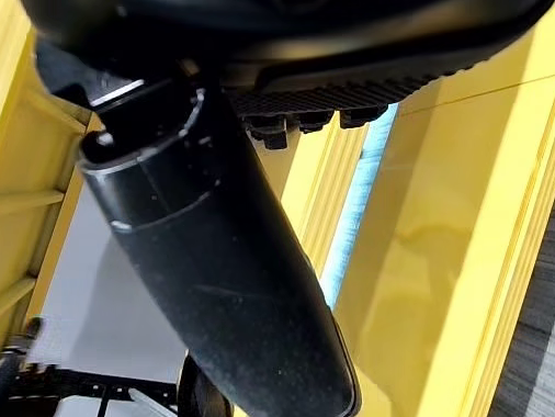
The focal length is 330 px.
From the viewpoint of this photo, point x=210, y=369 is 7.7 cm away.
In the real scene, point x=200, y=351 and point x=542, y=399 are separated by 82.2 cm, point to point.
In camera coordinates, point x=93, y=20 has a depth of 4.8 cm.
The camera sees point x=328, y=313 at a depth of 8.2 cm.
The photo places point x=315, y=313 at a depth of 7.7 cm.
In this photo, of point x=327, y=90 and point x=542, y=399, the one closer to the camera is point x=327, y=90.
